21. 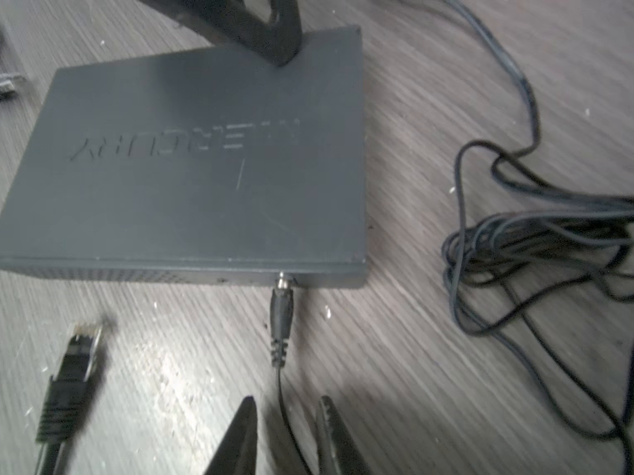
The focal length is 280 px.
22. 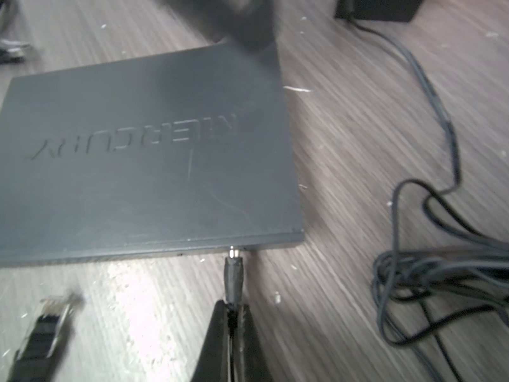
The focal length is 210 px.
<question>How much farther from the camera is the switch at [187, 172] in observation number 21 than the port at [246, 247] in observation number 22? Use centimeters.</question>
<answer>2.5</answer>
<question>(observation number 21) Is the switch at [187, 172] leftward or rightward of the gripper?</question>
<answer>left</answer>
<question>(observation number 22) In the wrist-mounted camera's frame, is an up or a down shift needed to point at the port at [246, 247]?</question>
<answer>up</answer>
